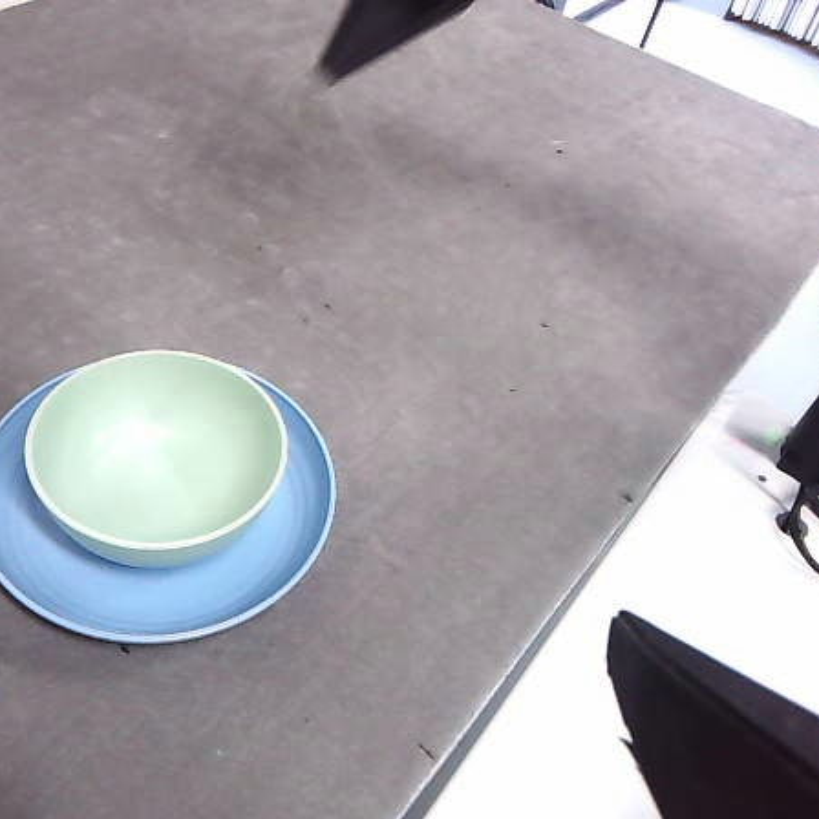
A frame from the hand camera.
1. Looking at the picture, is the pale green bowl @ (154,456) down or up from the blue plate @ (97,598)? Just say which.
Up
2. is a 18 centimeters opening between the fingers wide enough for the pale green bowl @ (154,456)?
Yes
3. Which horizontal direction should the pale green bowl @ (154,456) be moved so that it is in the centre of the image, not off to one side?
Right
